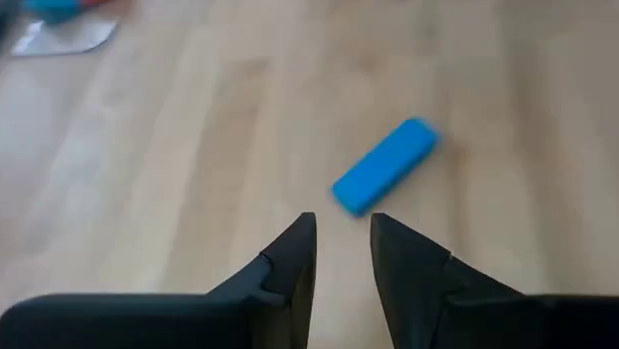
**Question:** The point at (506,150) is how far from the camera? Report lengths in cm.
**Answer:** Around 21.5 cm.

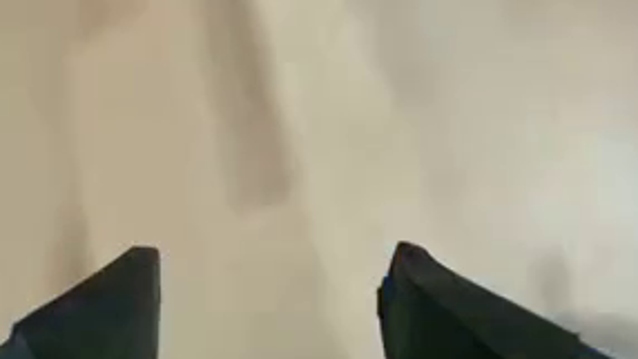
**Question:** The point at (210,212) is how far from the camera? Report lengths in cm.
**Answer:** Around 28.5 cm.

